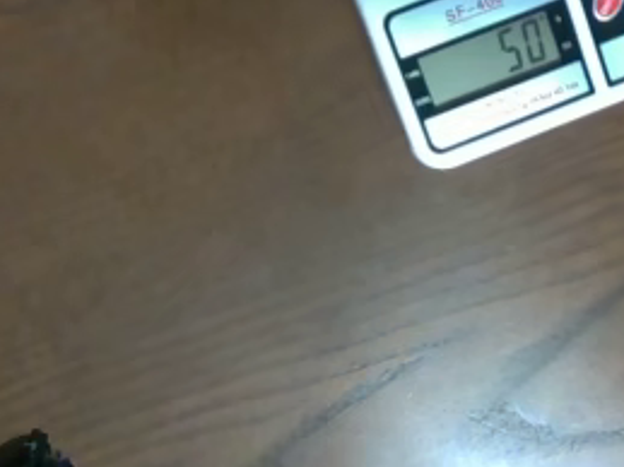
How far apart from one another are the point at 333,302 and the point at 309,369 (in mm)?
29

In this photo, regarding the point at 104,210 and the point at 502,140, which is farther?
the point at 104,210

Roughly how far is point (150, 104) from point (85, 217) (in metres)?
0.050

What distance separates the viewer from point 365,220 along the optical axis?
31.0 cm

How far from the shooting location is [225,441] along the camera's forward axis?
1.058ft

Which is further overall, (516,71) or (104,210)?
(104,210)

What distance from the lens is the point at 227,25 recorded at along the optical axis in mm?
305

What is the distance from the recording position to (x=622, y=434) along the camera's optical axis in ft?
1.026

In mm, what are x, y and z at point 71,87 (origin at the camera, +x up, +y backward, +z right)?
(55, -312, -88)

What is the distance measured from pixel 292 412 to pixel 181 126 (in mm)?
120

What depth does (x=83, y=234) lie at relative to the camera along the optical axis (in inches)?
12.48

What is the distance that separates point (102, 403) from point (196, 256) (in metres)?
0.068

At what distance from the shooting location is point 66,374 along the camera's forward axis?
323 millimetres

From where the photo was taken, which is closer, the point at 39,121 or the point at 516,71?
the point at 516,71

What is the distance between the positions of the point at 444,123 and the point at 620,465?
0.162m

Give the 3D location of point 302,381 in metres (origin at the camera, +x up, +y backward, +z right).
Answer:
(-0.059, -0.318, -0.003)

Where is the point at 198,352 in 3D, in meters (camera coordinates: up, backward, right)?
(-0.046, -0.319, -0.042)

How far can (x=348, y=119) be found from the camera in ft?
1.005

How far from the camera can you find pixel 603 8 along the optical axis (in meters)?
0.278

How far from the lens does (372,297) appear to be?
0.313m

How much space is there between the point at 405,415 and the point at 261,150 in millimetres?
120
